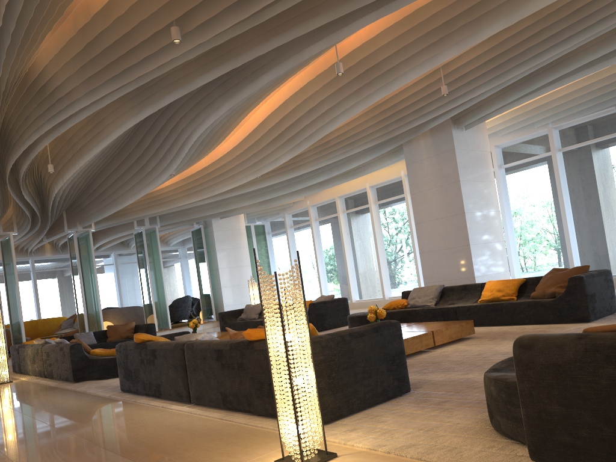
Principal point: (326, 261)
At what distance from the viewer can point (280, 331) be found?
302 cm

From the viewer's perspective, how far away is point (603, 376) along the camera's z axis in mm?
2070

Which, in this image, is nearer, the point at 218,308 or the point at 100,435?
the point at 100,435

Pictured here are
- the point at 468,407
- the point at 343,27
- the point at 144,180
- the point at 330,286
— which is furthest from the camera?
the point at 330,286

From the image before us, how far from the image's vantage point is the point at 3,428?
203 inches

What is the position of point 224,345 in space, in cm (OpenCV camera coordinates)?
(-84, 68, 435)

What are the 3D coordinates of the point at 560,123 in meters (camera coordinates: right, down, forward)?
(4.89, -2.88, 11.13)

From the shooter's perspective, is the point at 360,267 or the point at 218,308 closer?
the point at 360,267

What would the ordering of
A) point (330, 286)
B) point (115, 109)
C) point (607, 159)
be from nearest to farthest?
point (115, 109)
point (607, 159)
point (330, 286)

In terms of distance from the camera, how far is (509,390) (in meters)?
2.66

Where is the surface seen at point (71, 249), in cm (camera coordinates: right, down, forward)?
(-744, -36, 1554)

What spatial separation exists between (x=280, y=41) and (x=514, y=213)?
8343 millimetres

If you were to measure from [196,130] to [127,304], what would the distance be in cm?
1649

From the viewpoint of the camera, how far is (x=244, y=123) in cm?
967

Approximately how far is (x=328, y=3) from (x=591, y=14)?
3462mm

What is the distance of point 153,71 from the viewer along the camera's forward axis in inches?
236

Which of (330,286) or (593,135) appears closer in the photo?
(593,135)

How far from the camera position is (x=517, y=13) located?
5907 mm

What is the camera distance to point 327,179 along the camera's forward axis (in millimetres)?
14361

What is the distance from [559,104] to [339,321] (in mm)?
6212

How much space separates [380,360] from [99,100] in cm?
502

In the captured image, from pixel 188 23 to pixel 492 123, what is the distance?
832 centimetres

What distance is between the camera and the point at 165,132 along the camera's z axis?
29.2 ft
